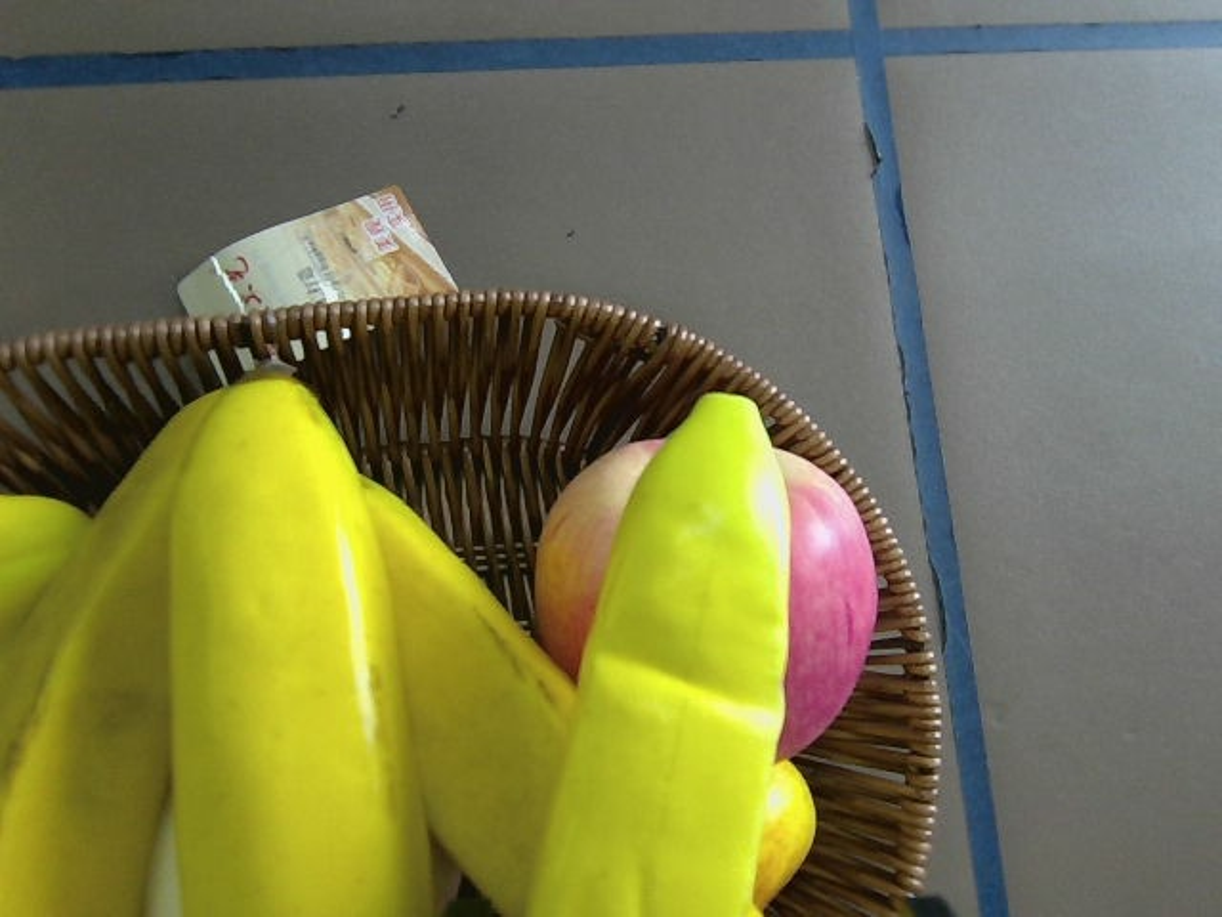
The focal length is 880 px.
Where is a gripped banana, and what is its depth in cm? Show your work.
Position in the image: (655, 826)
Edges: (587, 648), (781, 680)
Apparent size = √((781 - 587)² + (680 - 648)²) = 197 px
Real size ≈ 3.2 cm
Depth = focal length · real size / apparent size = 880 · 3.2 / 197 = 14.3 cm
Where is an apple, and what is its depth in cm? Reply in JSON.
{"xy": [833, 581], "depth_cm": 19.1}
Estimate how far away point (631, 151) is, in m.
0.285
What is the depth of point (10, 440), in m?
0.221
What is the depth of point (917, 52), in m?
0.304
